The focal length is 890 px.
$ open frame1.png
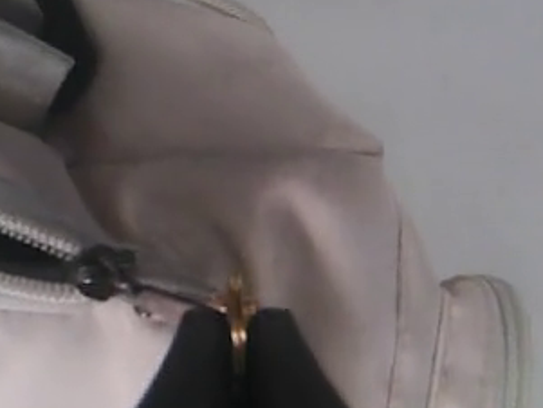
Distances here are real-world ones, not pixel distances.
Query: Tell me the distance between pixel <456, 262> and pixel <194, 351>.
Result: ~27.9 centimeters.
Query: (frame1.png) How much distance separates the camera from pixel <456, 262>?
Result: ~36.9 centimeters.
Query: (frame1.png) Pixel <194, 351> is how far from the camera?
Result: ~10.2 centimeters.
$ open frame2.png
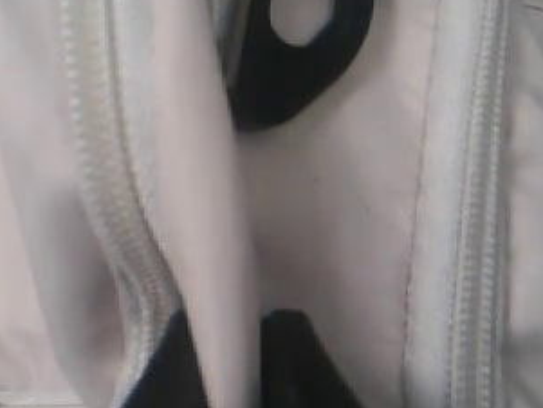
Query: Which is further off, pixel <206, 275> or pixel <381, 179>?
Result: Pixel <381, 179>.
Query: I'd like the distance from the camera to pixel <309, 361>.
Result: ~10.0 centimeters.
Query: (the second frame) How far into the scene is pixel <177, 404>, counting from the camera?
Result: ~9.1 centimeters.
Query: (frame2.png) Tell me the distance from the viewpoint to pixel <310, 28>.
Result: ~16.9 centimeters.
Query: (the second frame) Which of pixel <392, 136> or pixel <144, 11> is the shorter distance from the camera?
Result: Pixel <144, 11>.
